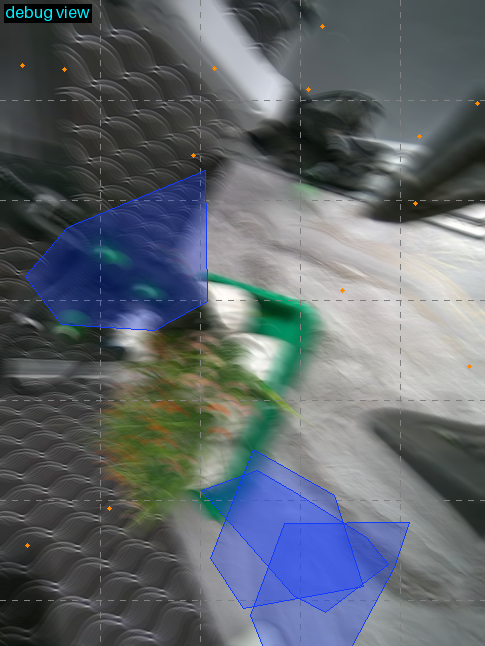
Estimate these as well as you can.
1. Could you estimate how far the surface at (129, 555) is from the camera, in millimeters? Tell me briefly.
Somewhere near 547 mm.
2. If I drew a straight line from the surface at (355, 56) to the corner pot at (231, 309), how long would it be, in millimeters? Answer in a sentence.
I get 495 mm.
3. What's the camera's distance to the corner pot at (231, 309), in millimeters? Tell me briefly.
Depth: 416 mm.
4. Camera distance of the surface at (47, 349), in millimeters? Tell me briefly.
775 mm or so.
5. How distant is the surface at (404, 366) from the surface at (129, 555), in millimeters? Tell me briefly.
Approximately 605 mm.
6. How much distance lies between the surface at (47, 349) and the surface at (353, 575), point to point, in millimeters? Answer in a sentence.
It comes to 823 mm.
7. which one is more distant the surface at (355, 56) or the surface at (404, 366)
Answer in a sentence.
That would be the surface at (355, 56).
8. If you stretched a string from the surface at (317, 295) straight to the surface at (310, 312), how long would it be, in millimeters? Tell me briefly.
Around 71 mm.
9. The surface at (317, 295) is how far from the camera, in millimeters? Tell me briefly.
About 455 mm.
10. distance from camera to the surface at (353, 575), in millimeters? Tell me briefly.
Close to 365 mm.
